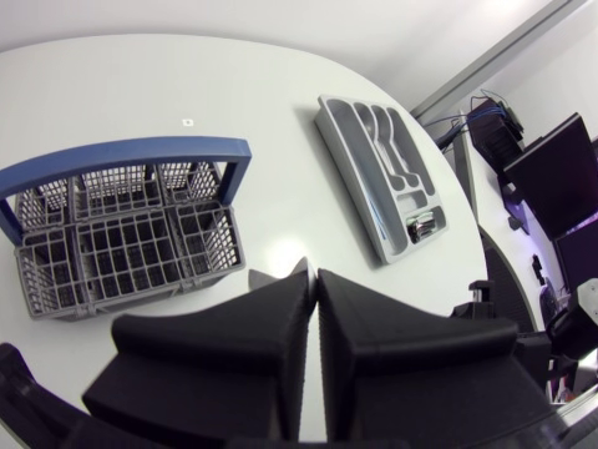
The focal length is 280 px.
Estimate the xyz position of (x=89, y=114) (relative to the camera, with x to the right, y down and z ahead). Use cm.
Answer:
(-33.5, -16.4, 32.9)

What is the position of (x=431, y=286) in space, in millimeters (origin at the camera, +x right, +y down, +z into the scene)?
(295, 143, 575)

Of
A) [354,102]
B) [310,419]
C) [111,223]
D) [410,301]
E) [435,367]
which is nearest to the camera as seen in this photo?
[435,367]

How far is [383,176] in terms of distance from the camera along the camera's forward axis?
0.549 meters

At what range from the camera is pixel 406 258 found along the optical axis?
0.564 meters

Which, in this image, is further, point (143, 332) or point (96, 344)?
point (96, 344)

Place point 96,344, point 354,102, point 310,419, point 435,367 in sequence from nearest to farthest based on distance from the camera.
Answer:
point 435,367 → point 96,344 → point 310,419 → point 354,102

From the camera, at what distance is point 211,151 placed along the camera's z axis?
7.10 inches

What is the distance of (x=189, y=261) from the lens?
0.238 metres

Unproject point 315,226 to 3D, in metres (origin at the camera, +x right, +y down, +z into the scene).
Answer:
(0.028, 0.003, 0.475)

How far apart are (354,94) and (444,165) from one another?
1.283ft

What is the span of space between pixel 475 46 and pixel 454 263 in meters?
0.980

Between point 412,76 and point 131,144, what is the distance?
1192 mm

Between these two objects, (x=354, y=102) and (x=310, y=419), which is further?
(x=354, y=102)

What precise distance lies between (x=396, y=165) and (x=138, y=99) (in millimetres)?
580

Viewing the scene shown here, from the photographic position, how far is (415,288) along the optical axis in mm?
545

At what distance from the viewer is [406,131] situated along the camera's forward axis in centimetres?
68.0

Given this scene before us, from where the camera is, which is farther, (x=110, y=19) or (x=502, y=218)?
(x=502, y=218)

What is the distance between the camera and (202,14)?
466 mm

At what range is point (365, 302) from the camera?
0.066 m

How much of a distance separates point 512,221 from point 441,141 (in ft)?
1.926

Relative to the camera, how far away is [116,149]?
0.459 ft

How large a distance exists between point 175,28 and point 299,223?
510 mm
